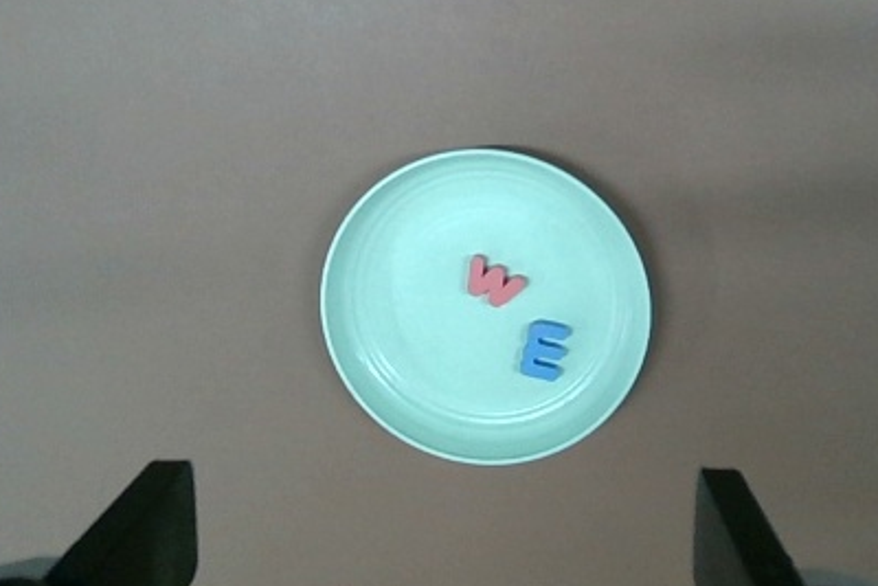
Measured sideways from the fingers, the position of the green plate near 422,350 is 4.0 cm to the left.
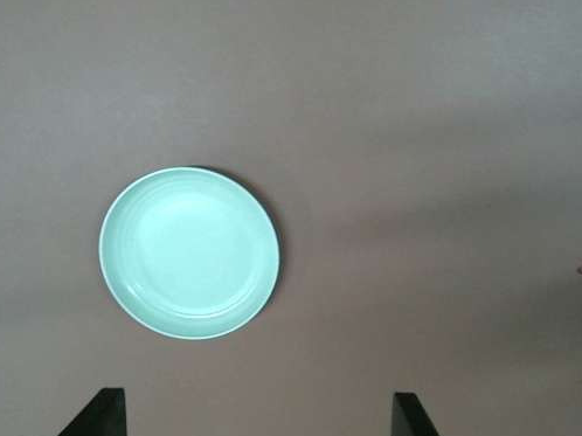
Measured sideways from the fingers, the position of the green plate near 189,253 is 10.4 cm to the left.
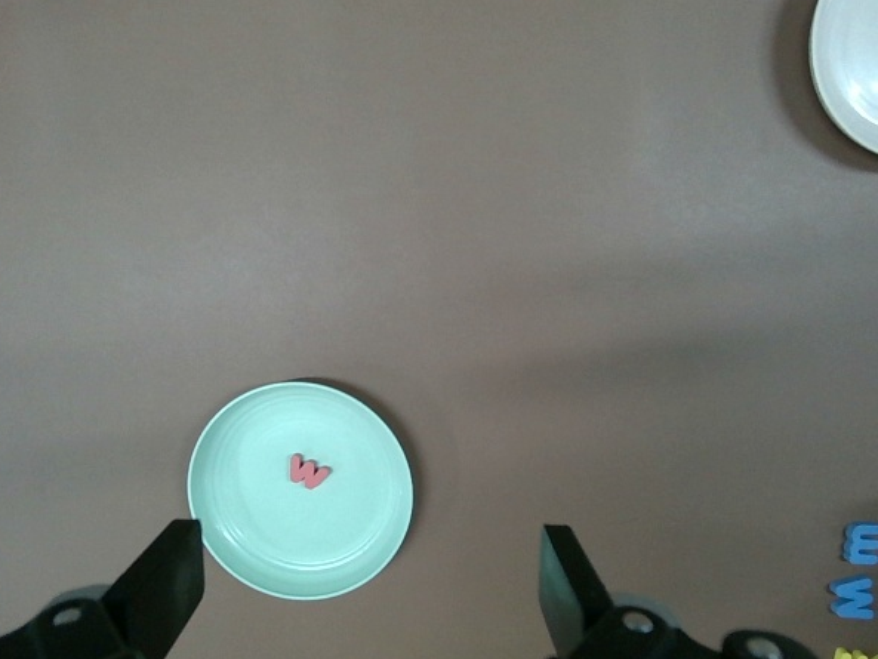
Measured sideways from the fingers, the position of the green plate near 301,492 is 8.8 cm to the left.
